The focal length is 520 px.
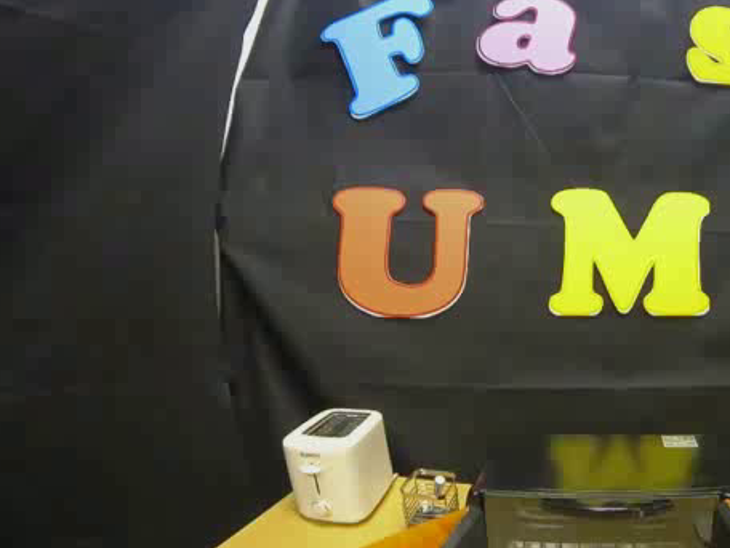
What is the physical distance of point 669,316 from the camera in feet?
2.659

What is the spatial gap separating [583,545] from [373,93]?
3.306 feet

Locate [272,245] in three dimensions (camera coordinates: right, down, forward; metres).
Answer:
(-0.200, -0.065, 1.080)

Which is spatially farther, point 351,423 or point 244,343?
point 244,343

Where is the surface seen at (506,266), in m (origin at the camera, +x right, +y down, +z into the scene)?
(0.267, -0.016, 0.939)

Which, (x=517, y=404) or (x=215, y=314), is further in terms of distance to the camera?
(x=215, y=314)

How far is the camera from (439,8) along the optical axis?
1.040 m

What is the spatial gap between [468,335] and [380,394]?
22.3cm

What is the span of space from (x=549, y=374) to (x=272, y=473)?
676mm

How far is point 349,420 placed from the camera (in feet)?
2.729

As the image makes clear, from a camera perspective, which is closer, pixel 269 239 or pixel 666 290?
pixel 666 290

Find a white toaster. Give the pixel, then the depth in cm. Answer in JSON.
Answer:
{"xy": [335, 463], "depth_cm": 70.5}

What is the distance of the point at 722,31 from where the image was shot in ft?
2.587

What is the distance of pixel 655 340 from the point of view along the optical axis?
81.4 centimetres

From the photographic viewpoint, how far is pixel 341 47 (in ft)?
3.580

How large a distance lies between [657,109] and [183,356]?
1105mm

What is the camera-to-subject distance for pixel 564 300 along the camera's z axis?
894 millimetres

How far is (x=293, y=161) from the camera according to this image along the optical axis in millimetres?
1090
